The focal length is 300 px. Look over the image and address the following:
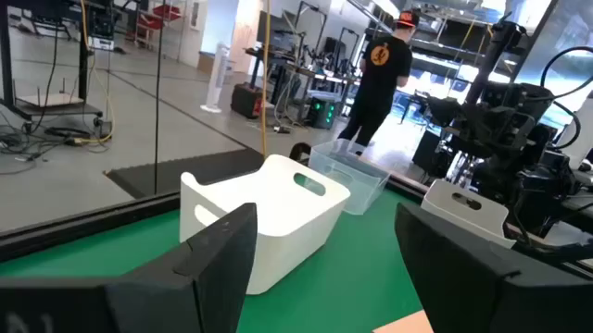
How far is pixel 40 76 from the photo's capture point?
2849 millimetres

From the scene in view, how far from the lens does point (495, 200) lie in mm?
624

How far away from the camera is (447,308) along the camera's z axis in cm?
7.6

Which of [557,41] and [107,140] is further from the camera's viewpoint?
[107,140]

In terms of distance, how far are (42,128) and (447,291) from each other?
2912 millimetres

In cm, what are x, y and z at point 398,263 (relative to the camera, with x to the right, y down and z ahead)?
(14.7, 13.9, 44.1)

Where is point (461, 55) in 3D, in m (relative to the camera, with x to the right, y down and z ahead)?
(2.106, -1.480, 3.845)

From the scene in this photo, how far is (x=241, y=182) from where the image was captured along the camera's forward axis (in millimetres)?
410

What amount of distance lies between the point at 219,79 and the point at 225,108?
582 mm

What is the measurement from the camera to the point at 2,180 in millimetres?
1595

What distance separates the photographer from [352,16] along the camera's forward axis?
456.2 centimetres

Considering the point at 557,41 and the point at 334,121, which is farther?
the point at 334,121

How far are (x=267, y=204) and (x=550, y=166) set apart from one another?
0.684 meters

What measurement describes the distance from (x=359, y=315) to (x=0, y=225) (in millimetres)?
1727

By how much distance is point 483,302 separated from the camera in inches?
2.48

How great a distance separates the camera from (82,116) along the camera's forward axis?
2615 mm

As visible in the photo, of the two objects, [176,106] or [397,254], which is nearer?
[397,254]
